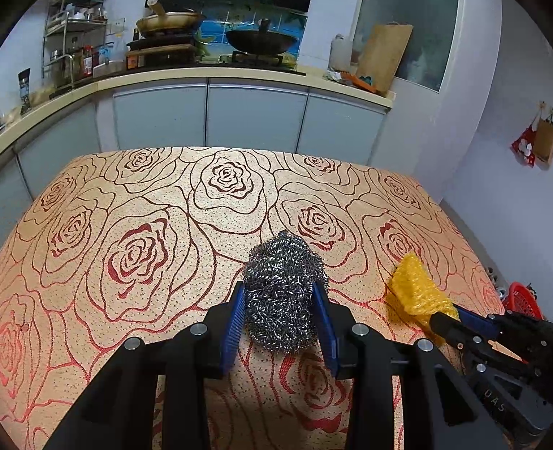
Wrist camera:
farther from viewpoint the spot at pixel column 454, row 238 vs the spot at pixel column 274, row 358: the spot at pixel column 454, row 238
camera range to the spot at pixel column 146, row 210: 0.20 m
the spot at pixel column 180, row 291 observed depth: 0.14 m
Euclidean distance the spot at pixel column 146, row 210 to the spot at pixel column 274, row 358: 0.18 m
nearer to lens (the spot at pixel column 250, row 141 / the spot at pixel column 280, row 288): the spot at pixel column 280, row 288
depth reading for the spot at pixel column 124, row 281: 0.14 m
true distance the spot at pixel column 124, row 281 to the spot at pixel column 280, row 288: 0.12 m
